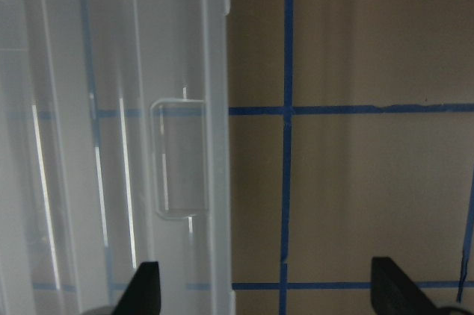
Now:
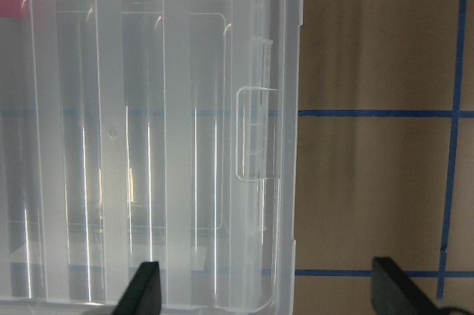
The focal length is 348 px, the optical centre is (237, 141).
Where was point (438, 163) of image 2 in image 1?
[271, 165]
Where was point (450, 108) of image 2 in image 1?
[282, 104]
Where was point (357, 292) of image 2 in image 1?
[193, 304]
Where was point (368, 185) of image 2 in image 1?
[195, 190]
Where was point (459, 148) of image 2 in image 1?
[294, 148]
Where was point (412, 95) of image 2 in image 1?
[236, 89]
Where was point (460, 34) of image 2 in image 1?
[289, 15]
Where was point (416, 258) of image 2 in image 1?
[254, 268]
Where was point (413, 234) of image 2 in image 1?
[248, 242]
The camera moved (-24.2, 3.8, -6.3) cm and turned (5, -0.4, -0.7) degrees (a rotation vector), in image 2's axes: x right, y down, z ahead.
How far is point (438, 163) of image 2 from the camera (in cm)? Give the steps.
Match in image 1: (271, 165)
Lens distortion: small
With the camera's turn undone = (271, 165) rotated by (-5, 0.4, 0.7) degrees = (273, 196)
Disparity in x = 273 − 438 = -165 px
Pixels from centre = 273 − 237 = 36 px
Depth = (focal length × move right − pixels from centre × move ahead) / disparity = (348 × (-24.2) − 36 × (-6.3)) / (-165) = (-8421.6 − (-226.8)) / (-165) = -8194.8 / (-165) = 49.7 cm
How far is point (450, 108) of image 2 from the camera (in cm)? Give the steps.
Match in image 1: (282, 104)
Lens distortion: small
With the camera's turn undone = (282, 104) rotated by (-5, 0.4, 0.7) degrees = (284, 135)
Disparity in x = 284 − 450 = -166 px
Pixels from centre = 284 − 237 = 47 px
Depth = (focal length × move right − pixels from centre × move ahead) / disparity = (348 × (-24.2) − 47 × (-6.3)) / (-166) = (-8421.6 − (-296.1)) / (-166) = -8125.5 / (-166) = 48.9 cm
